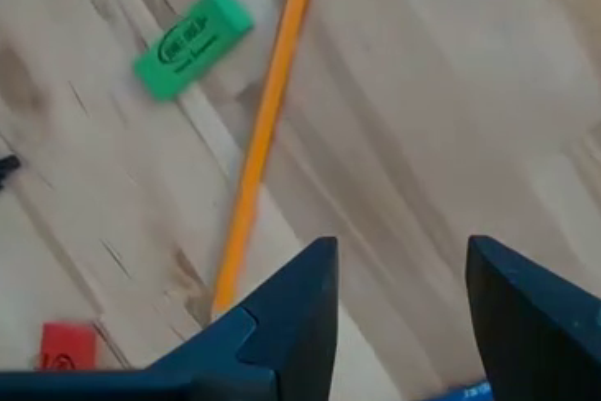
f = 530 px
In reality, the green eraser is 2.1 cm wide.
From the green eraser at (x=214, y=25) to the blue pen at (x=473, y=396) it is 17.7 cm.
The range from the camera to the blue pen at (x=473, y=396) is 20.8 cm.
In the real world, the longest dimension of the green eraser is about 4.9 cm.
